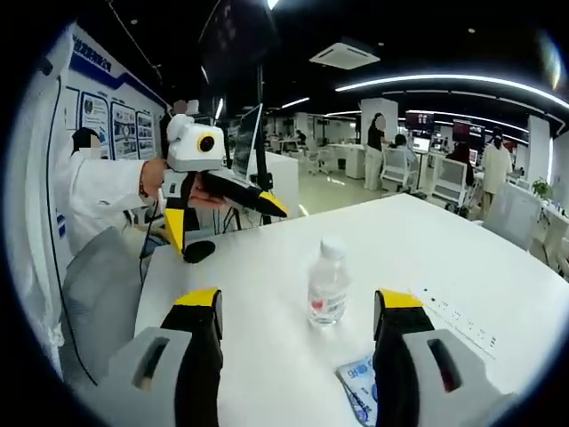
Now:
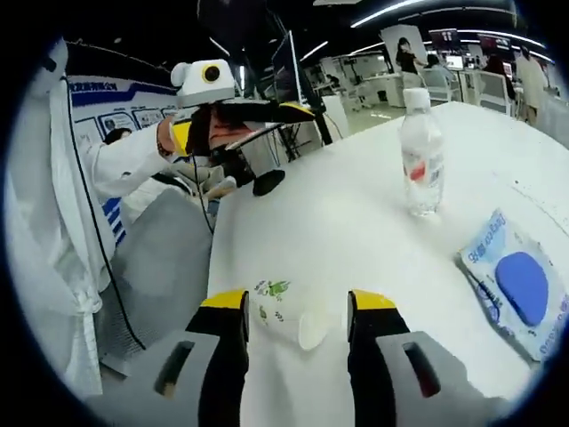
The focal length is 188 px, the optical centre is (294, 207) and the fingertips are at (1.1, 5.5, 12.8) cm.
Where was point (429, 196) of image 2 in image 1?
[327, 316]
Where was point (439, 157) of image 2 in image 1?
[340, 297]
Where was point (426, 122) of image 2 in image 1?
[335, 267]
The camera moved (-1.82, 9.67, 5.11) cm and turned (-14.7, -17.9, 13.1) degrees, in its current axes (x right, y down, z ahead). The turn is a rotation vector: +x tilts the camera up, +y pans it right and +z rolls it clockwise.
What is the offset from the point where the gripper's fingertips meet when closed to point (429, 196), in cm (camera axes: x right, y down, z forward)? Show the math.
Same point in image 1: (327, 316)
Lens distortion: too large to triangulate
Estimated depth ≈ 19.7 cm
Right of the camera ≈ 17.5 cm
Down from the camera ≈ -1.5 cm
From the fingertips = (right, down, depth) - fingertips = (17.5, -1.5, 19.7) - (1.1, 5.5, 12.8) = (16.4, -7.0, 6.9) cm
Between the fingers? no
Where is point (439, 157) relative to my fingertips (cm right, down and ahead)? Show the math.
Same point in image 1: (340, 297)
Lens distortion: too large to triangulate
Estimated depth ≈ 16.3 cm
Right of the camera ≈ 16.7 cm
Down from the camera ≈ -5.8 cm
From the fingertips = (right, down, depth) - fingertips = (16.7, -5.8, 16.3) - (1.1, 5.5, 12.8) = (15.6, -11.3, 3.5) cm
Between the fingers? no
